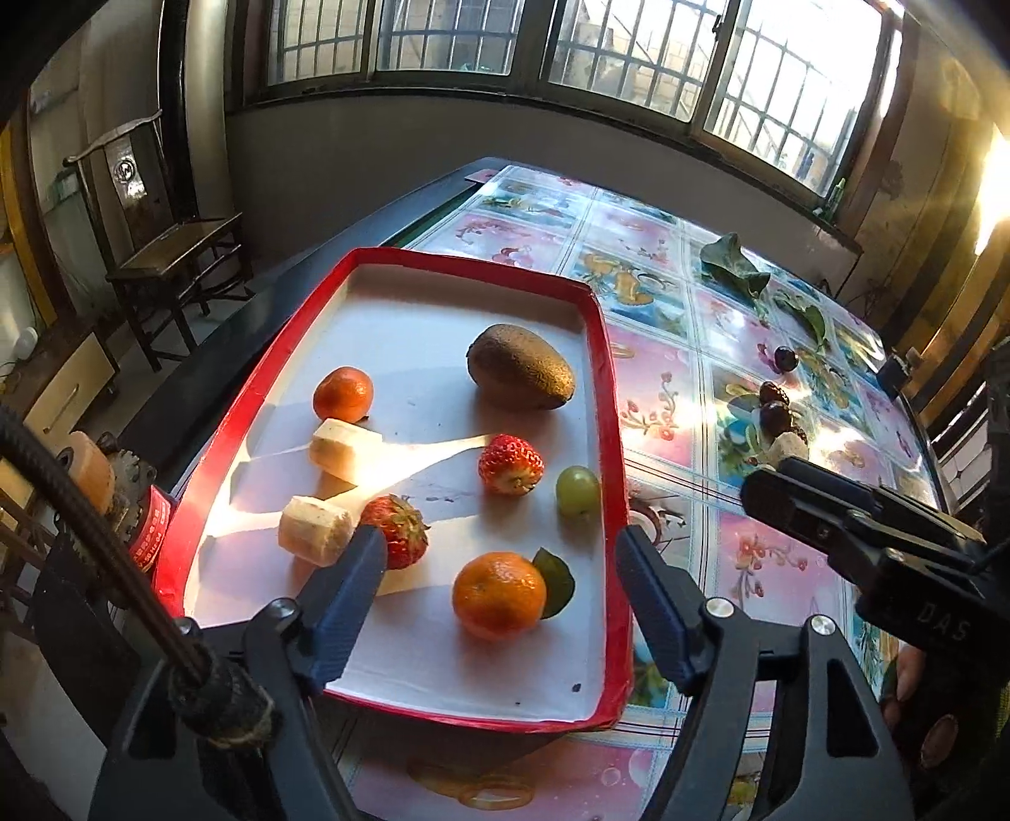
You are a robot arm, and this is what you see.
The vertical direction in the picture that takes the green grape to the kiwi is up.
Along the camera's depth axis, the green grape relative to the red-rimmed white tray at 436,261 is closer.
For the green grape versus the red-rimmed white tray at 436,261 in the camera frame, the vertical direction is down.
